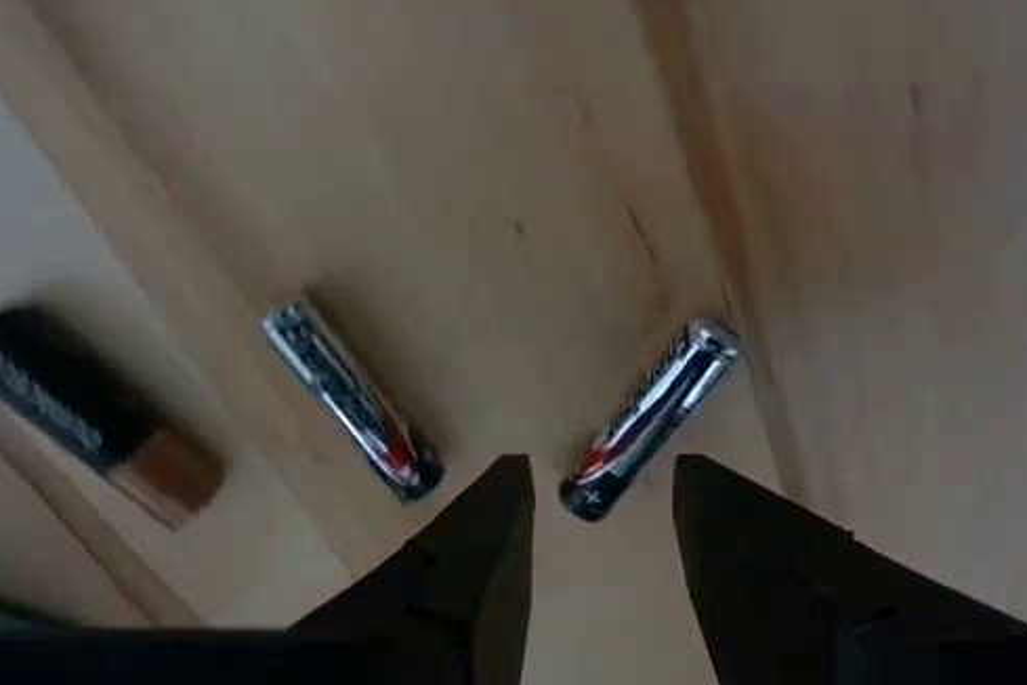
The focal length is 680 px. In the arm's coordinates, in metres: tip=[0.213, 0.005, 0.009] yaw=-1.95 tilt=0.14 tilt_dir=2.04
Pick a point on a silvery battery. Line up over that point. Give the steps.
Silvery battery: at (687, 372)
Spot straight below the gripper: (603, 444)
Gap right in the picture ≈ 0.013 m
Gap up in the picture ≈ 0.015 m
Picture right, in the arm's axes = (cos(yaw), sin(yaw)) = (cos(-1.95), sin(-1.95)) = (-0.370, -0.929)
Picture up, in the arm's axes = (-sin(yaw), cos(yaw)) = (0.929, -0.370)
Move = gap right · picture right + gap up · picture up = 0.013 · (-0.370, -0.929) + 0.015 · (0.929, -0.370) = (0.009, -0.018) m
New position = tip + move = (0.213, 0.005) + (0.009, -0.018) = (0.222, -0.013) m
Distance to move = √(0.009² + (-0.018)²) = 0.02012 m
Lined up before moving (within 0.02 m)? 0.02012 ≥ 0.02, so no
